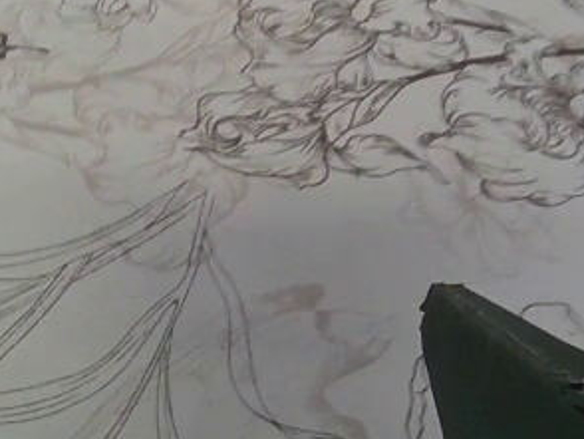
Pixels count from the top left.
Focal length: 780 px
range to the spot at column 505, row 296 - 261 millimeters
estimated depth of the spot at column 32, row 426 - 213 millimeters
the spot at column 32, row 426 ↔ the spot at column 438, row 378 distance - 123 millimeters
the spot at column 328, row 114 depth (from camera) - 286 millimeters
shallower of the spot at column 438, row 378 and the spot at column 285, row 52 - The spot at column 438, row 378
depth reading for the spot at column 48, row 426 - 214 millimeters
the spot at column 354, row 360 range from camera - 240 millimeters
